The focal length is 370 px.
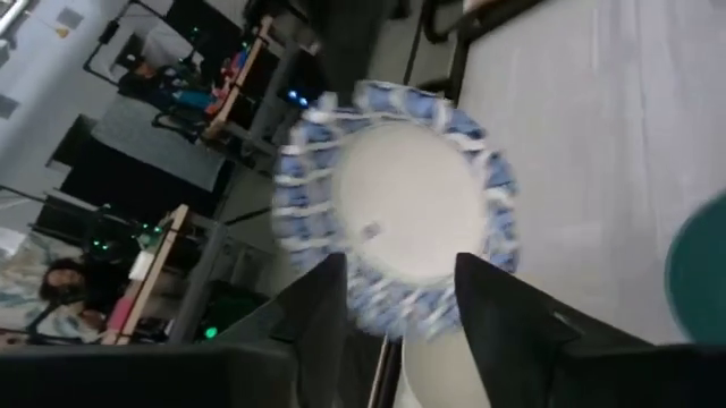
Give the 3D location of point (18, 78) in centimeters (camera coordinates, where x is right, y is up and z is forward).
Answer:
(-264.7, 97.1, 277.2)

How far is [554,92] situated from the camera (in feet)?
1.59

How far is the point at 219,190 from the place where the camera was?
349.8 cm

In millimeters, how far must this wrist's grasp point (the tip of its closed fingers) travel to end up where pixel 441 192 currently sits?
63

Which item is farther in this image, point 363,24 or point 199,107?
point 199,107

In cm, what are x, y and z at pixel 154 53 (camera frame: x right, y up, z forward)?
(-149.3, 107.7, 256.9)

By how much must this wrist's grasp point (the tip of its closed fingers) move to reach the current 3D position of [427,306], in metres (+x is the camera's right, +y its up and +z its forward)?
(0.015, -0.023, 0.043)

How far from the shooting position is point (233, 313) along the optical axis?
2.05 m

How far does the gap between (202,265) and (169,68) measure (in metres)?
1.48

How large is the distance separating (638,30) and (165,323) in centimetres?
237.4

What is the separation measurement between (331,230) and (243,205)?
3263mm

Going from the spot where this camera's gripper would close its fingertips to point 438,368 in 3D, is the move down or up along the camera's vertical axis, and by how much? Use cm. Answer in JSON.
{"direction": "down", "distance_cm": 15.5}

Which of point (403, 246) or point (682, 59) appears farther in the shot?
point (682, 59)

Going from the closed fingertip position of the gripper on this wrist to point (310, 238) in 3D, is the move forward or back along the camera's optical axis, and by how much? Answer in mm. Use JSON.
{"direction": "forward", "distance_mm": 51}

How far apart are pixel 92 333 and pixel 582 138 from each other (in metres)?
2.67

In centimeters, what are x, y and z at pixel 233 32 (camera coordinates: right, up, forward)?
(-98.8, 129.3, 270.8)

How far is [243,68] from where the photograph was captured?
8.014 ft

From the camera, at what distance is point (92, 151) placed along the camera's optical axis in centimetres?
301.7

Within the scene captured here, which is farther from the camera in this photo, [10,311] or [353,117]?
[10,311]

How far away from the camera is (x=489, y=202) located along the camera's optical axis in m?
0.16

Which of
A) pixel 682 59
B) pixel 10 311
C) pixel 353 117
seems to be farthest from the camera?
pixel 10 311

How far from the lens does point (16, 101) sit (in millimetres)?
2772

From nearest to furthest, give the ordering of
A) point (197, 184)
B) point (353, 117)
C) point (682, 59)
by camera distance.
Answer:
point (353, 117) → point (682, 59) → point (197, 184)

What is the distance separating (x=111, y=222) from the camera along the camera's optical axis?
2508 mm

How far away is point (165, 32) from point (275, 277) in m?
1.91

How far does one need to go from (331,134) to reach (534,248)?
0.33 meters

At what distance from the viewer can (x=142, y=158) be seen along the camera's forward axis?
125.17 inches
